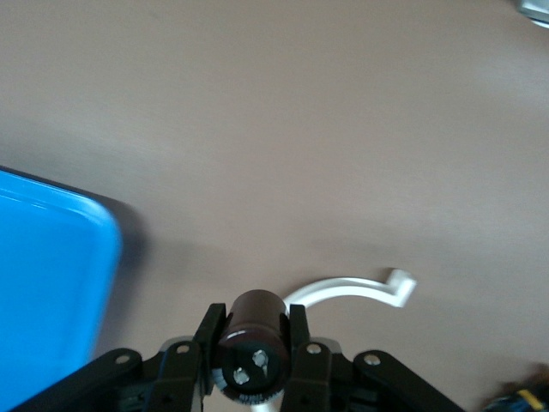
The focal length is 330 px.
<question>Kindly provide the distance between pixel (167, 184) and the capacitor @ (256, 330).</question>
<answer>18.9 cm</answer>
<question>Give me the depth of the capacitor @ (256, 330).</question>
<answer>12.4 cm</answer>
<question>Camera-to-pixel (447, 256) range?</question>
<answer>28.5 cm</answer>
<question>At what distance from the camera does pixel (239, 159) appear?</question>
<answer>28.0 cm</answer>
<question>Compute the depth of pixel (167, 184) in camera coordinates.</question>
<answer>27.9 cm</answer>
